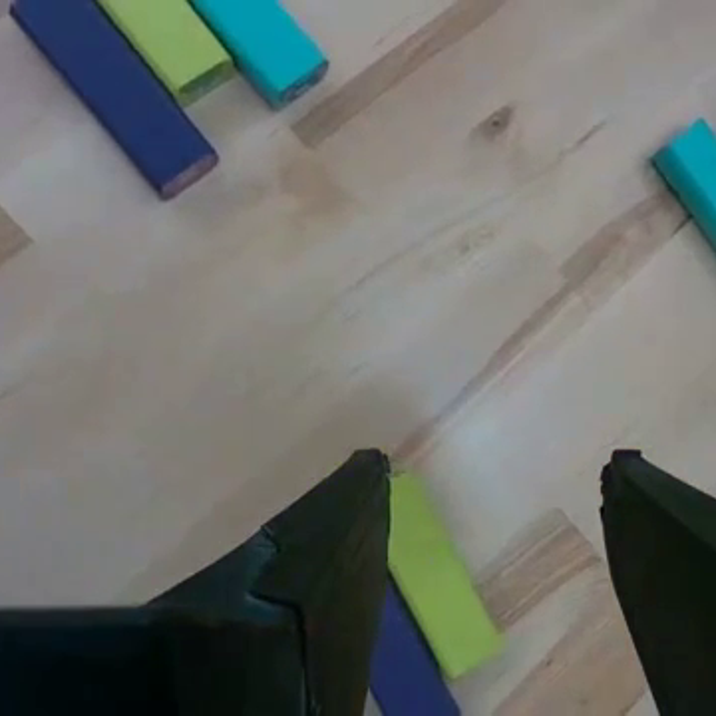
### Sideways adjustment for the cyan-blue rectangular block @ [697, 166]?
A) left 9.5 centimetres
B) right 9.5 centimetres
B) right 9.5 centimetres

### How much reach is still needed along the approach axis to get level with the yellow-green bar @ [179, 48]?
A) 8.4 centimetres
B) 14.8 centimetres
B) 14.8 centimetres

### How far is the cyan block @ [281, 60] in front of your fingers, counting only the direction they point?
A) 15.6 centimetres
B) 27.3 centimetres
A) 15.6 centimetres

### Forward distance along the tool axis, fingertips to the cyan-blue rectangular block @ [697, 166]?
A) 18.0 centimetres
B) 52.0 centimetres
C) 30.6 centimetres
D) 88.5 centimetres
A) 18.0 centimetres

